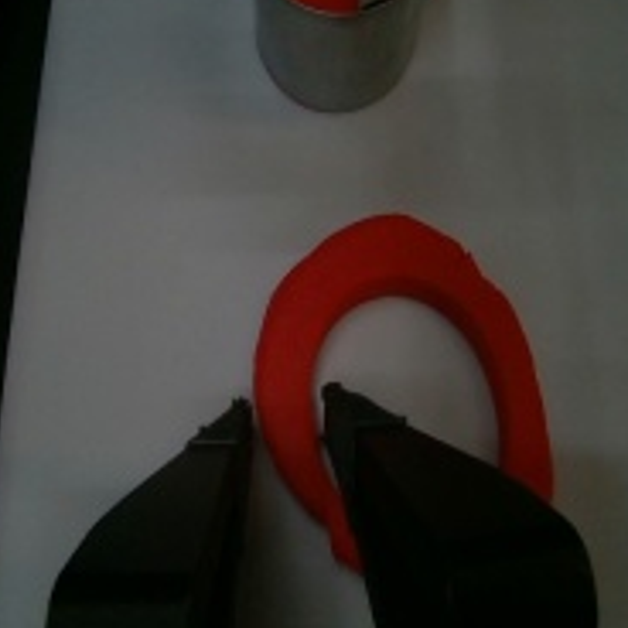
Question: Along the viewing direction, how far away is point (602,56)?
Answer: 0.182 m

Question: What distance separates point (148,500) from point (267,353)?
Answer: 0.059 m

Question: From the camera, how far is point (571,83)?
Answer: 0.179 m

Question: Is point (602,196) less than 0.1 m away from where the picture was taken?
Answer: no

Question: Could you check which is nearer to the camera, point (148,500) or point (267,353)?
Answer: point (148,500)

